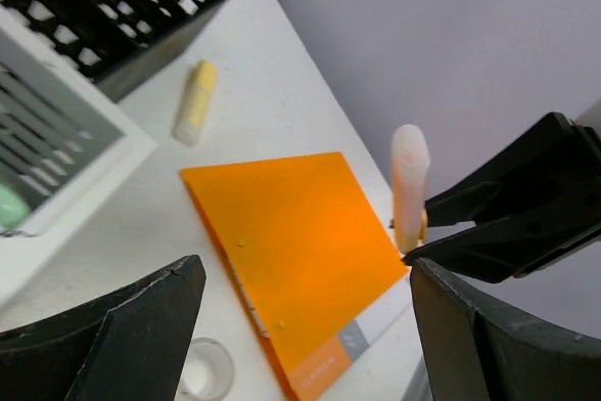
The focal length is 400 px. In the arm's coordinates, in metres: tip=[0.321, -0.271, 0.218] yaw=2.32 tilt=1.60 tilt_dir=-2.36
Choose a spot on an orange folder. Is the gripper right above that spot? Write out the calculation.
Orange folder: pixel (308, 252)
Spot straight below the gripper: (90, 386)
Gap right in the picture ≈ 0.170 m
Gap up in the picture ≈ 0.193 m
Picture right, in the arm's axes = (cos(yaw), sin(yaw)) = (cos(2.32), sin(2.32)) = (-0.681, 0.732)
Picture up, in the arm's axes = (-sin(yaw), cos(yaw)) = (-0.732, -0.681)
Move = gap right × picture right + gap up × picture up = 0.170 × (-0.681, 0.732) + 0.193 × (-0.732, -0.681) = (-0.257, -0.007) m
Target = tip + move = (0.321, -0.271) + (-0.257, -0.007) = (0.064, -0.278) m
Length of the move = √((-0.257)² + (-0.007)²) = 0.257 m
Lined up (within 0.02 m)? 0.257 ≥ 0.02, so no
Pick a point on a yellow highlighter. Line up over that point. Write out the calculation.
Yellow highlighter: pixel (194, 108)
Spot straight below the gripper: (90, 386)
Gap right in the picture ≈ -0.009 m, after correcting for the viewing angle (in raw pixels, the point is right of the landing spot)
Gap up in the picture ≈ 0.272 m
Picture right, in the arm's axes = (cos(yaw), sin(yaw)) = (cos(2.32), sin(2.32)) = (-0.681, 0.732)
Picture up, in the arm's axes = (-sin(yaw), cos(yaw)) = (-0.732, -0.681)
Move = gap right × picture right + gap up × picture up = -0.009 × (-0.681, 0.732) + 0.272 × (-0.732, -0.681) = (-0.193, -0.192) m
Target = tip + move = (0.321, -0.271) + (-0.193, -0.192) = (0.128, -0.463) m
Length of the move = √((-0.193)² + (-0.192)²) = 0.272 m
Lined up before the move (within 0.02 m)? 0.272 ≥ 0.02, so no
